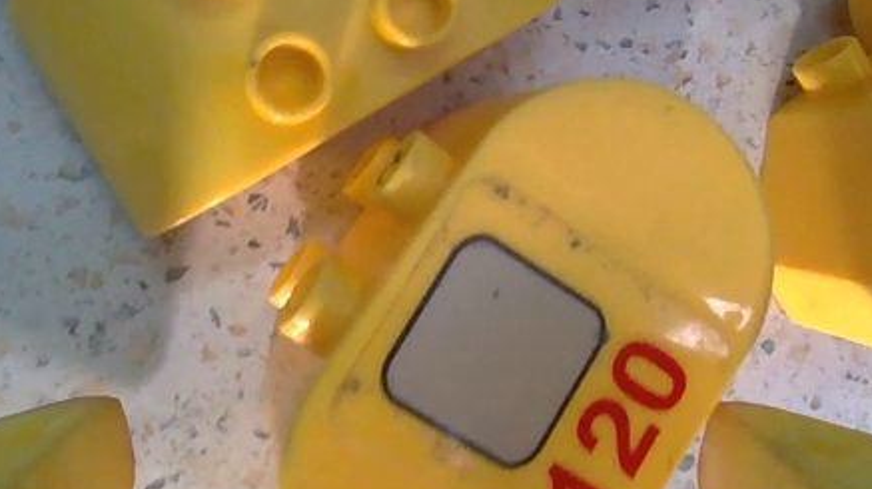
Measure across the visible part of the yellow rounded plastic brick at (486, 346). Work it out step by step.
True span ≈ 4.4 cm
Endpoints: (331, 249), (675, 464)
Apparent span = √((675 − 331)² + (464 − 249)²) = 406 px
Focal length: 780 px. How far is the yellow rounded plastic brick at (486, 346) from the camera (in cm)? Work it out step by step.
Depth = focal length × true span ÷ apparent span = 780 × 4.4 ÷ 406 = 8.5 cm
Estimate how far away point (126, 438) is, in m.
0.092
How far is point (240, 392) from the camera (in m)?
0.102
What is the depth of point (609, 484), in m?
0.079
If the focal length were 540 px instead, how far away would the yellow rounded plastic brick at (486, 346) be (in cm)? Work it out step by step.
Depth = focal length × true span ÷ apparent span = 540 × 4.4 ÷ 406 = 5.9 cm
